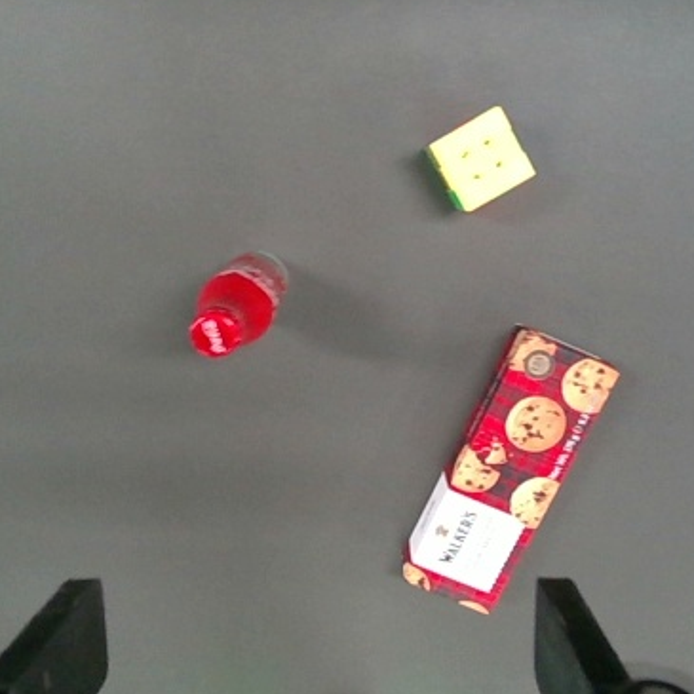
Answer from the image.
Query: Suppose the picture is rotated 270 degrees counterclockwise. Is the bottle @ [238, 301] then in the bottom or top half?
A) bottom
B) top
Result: B
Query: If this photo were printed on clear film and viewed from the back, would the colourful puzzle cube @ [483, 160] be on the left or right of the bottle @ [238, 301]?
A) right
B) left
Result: B
